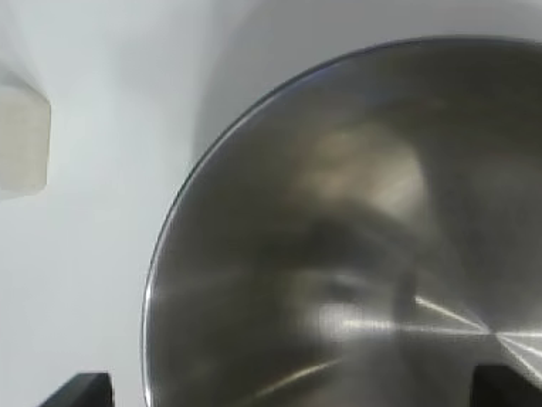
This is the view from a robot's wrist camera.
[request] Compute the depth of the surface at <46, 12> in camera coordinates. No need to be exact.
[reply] The surface at <46, 12> sits about 35 centimetres away.
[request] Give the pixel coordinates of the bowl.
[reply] <444, 324>
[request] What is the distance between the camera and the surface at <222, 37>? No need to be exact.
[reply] Roughly 31 centimetres.
